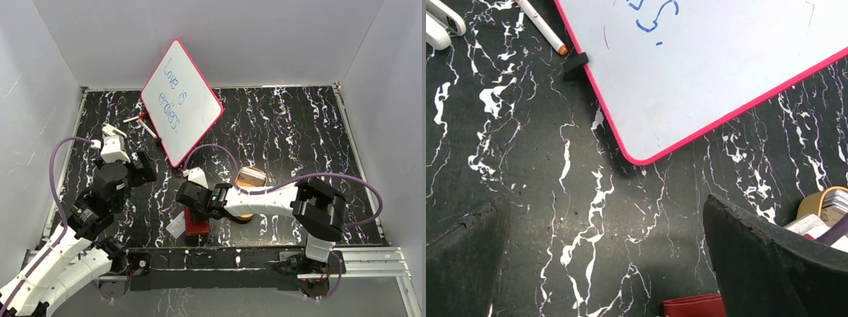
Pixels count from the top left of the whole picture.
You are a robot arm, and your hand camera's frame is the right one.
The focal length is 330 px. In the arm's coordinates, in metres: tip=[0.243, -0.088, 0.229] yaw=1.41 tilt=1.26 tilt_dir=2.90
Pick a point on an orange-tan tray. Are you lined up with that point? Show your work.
Orange-tan tray: pixel (819, 197)
Spot straight below the gripper: (554, 252)
Offset right in the picture ≈ 0.311 m
Offset up in the picture ≈ 0.069 m
Picture right, in the arm's axes = (cos(yaw), sin(yaw)) = (cos(1.41), sin(1.41)) = (0.160, 0.987)
Picture up, in the arm's axes = (-sin(yaw), cos(yaw)) = (-0.987, 0.160)
Move = offset right × picture right + offset up × picture up = 0.311 × (0.160, 0.987) + 0.069 × (-0.987, 0.160) = (-0.018, 0.318) m
Target = tip + move = (0.243, -0.088) + (-0.018, 0.318) = (0.225, 0.230) m
Distance to move = √((-0.018)² + 0.318²) = 0.319 m
Lined up (within 0.02 m)? 0.319 ≥ 0.02, so no
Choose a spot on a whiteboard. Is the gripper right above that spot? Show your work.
Whiteboard: pixel (753, 42)
Spot straight below the gripper: (554, 252)
Offset right in the picture ≈ 0.150 m
Offset up in the picture ≈ 0.171 m
Picture right, in the arm's axes = (cos(yaw), sin(yaw)) = (cos(1.41), sin(1.41)) = (0.160, 0.987)
Picture up, in the arm's axes = (-sin(yaw), cos(yaw)) = (-0.987, 0.160)
Move = offset right × picture right + offset up × picture up = 0.150 × (0.160, 0.987) + 0.171 × (-0.987, 0.160) = (-0.145, 0.175) m
Target = tip + move = (0.243, -0.088) + (-0.145, 0.175) = (0.098, 0.087) m
Distance to move = √((-0.145)² + 0.175²) = 0.227 m
Lined up (within 0.02 m)? 0.227 ≥ 0.02, so no
